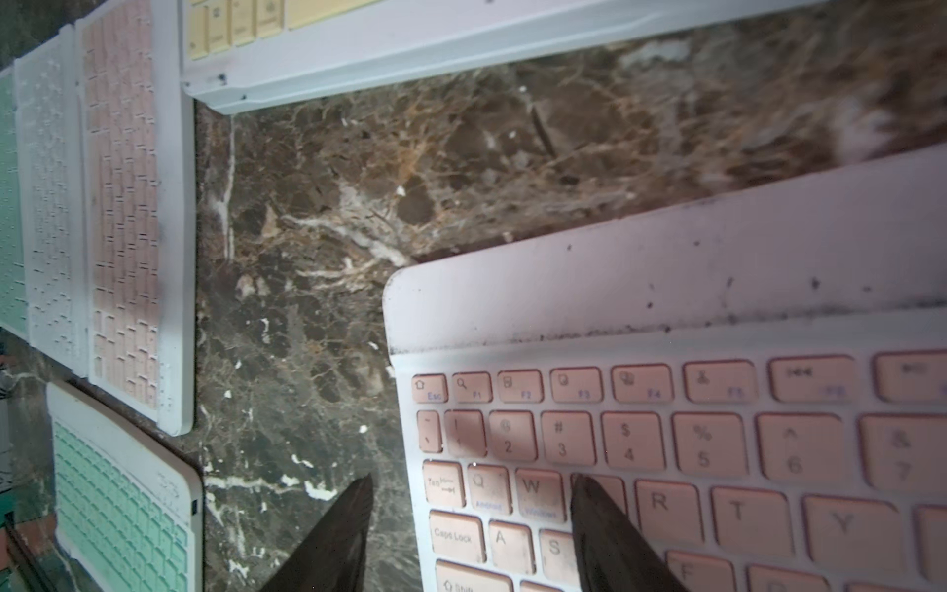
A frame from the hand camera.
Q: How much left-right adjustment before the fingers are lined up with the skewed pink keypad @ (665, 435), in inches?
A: right by 2.0 inches
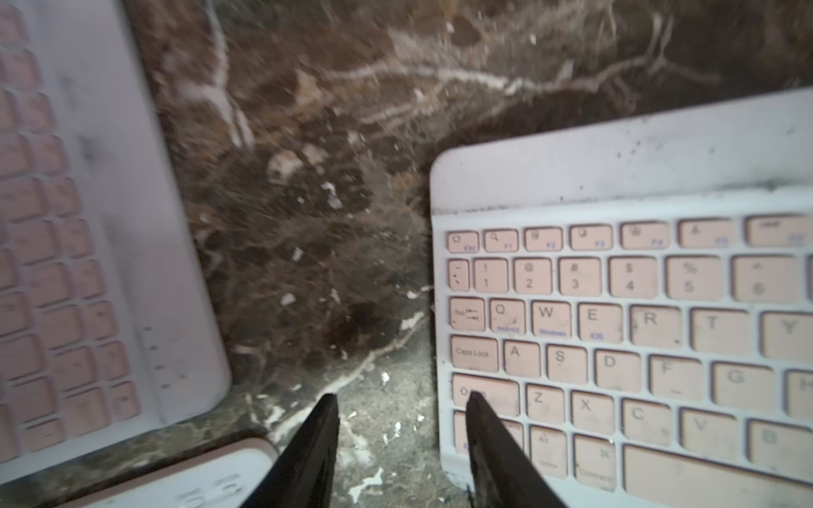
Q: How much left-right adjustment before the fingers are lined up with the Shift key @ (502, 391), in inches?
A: right by 1.6 inches
